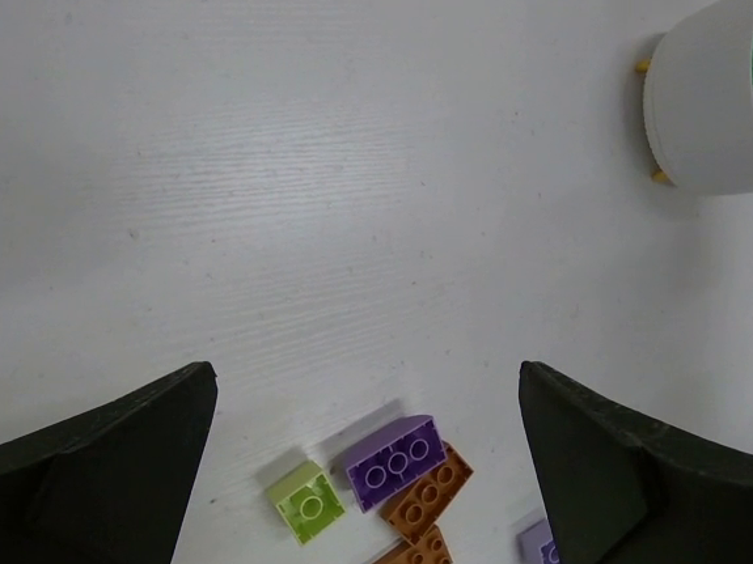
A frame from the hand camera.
Prompt: Moving 0.02 m along the pointing direction, do the gripper's fingertips overshoot the purple lego @ 393,457? Yes or no?
Response: No.

Prompt: To widen the gripper's gap from the purple lego @ 393,457, is a move to the left or to the right needed?
Response: Left.

Prompt: Should the robot move its gripper left or right to line up with the yellow-green lego @ 305,499?
Response: Left.

